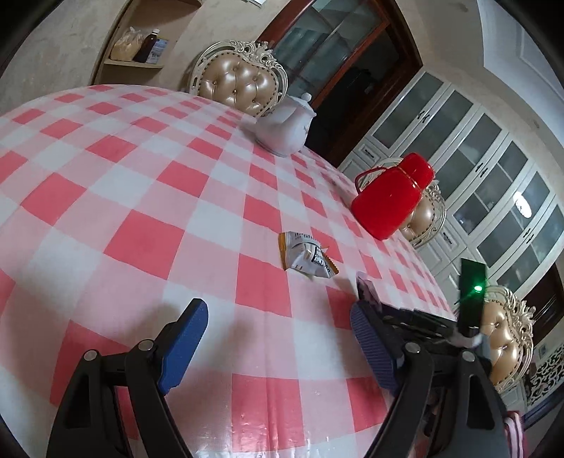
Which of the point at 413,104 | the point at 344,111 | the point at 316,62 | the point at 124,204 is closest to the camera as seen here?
the point at 124,204

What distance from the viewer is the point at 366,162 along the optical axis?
193.4cm

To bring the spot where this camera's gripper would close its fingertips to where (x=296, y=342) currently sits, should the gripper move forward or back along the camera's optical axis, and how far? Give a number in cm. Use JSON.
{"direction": "forward", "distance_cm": 3.7}

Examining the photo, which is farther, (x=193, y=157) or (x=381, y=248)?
(x=381, y=248)

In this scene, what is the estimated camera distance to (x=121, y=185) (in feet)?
0.55

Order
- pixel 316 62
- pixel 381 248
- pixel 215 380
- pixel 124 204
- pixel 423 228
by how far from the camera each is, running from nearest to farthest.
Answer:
1. pixel 215 380
2. pixel 124 204
3. pixel 381 248
4. pixel 423 228
5. pixel 316 62

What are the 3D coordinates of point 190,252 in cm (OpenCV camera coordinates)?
(-7.2, 0.8, 17.0)

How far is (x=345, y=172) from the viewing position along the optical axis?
210.2 cm

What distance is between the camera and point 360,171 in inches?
78.61

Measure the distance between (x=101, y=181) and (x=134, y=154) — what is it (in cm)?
7.2

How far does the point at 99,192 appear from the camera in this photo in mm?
145

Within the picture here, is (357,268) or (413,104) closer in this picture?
(357,268)

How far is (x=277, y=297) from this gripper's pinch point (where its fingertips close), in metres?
0.06

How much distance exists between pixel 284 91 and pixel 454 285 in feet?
6.50

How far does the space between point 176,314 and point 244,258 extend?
0.09m

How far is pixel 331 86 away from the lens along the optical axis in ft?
4.49

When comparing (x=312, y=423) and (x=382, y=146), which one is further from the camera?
(x=382, y=146)

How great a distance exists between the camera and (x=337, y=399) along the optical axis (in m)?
0.14

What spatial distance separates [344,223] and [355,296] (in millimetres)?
194

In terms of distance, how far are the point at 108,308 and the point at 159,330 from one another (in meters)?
0.04

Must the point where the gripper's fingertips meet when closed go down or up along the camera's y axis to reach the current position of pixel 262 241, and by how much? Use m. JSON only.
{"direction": "up", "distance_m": 0.036}

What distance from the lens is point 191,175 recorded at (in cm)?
24.4

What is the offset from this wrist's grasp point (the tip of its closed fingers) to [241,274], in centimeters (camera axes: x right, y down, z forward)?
(-3.1, -0.7, 5.6)

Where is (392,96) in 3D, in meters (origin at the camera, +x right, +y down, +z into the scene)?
(1.167, -1.478, 1.590)

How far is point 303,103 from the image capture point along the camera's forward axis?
1.346 ft

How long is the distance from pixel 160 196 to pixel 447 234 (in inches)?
79.14

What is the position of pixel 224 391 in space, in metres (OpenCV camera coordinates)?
(-0.033, 0.092, 0.109)
